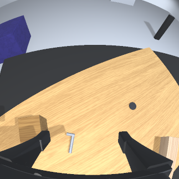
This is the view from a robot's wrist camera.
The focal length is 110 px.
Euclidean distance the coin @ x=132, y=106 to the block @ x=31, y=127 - 207mm.
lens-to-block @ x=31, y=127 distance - 148mm.
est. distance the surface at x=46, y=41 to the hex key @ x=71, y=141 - 1442mm.
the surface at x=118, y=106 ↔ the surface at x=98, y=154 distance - 110mm.
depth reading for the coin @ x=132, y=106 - 223mm.
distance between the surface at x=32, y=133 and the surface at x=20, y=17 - 1503mm.
